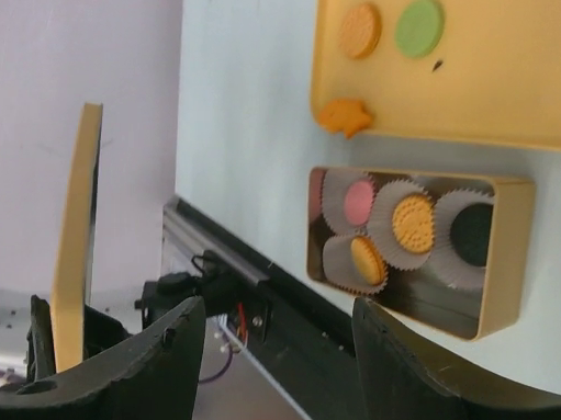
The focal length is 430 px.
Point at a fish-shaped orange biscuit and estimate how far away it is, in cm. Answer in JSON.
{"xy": [345, 116], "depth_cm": 40.5}
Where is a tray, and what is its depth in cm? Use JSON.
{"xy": [519, 65], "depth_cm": 29.1}
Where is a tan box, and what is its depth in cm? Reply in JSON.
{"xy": [505, 258], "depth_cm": 28.4}
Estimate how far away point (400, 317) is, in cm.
38.6
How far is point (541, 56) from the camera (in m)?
0.279
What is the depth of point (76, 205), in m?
0.229
